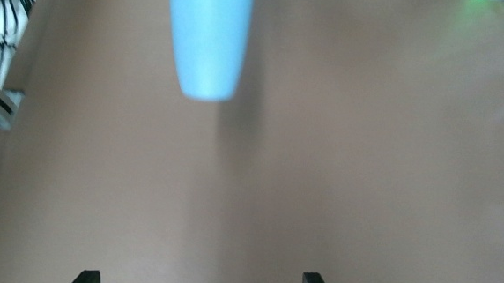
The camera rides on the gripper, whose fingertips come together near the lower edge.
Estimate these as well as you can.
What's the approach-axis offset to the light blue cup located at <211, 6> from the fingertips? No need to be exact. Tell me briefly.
Close to 0.08 m.

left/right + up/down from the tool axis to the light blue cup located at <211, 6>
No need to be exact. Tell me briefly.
Just 0.00 m to the right and 0.15 m up.

